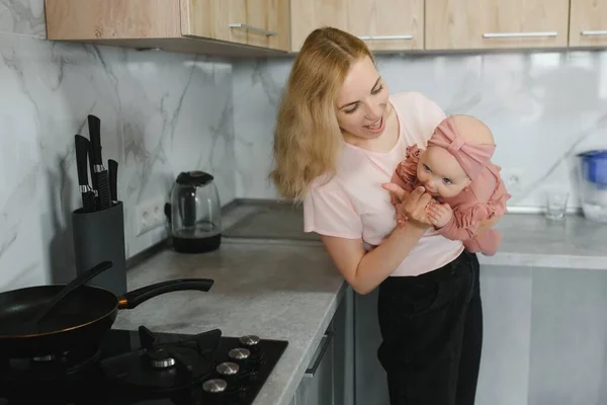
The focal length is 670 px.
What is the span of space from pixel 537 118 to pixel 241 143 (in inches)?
42.4

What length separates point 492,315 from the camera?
2.02m

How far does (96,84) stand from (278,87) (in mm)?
1009

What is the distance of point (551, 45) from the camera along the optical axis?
1919mm

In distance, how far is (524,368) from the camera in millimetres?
2055

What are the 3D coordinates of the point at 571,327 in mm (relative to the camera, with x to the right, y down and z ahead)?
(927, 433, 2324)

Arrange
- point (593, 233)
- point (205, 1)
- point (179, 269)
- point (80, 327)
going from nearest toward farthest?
point (80, 327), point (205, 1), point (179, 269), point (593, 233)

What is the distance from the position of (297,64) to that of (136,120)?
0.62 meters

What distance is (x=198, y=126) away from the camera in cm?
222

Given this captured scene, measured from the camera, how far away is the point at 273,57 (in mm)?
2457

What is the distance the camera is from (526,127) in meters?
2.33

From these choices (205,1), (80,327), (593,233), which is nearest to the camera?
(80,327)

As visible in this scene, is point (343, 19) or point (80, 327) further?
point (343, 19)

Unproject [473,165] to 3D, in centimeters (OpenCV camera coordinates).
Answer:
(31, -7, 122)

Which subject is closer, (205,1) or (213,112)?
(205,1)

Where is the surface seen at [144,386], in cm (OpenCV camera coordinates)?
(-25, 29, 107)

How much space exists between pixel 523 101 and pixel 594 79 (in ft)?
0.77

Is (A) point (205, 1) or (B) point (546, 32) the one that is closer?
(A) point (205, 1)

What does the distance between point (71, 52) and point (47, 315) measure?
1.97ft

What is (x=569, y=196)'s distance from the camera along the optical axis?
233 centimetres

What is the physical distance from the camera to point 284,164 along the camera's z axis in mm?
1374

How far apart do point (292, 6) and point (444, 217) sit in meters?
1.05

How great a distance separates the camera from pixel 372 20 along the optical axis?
1.99 m
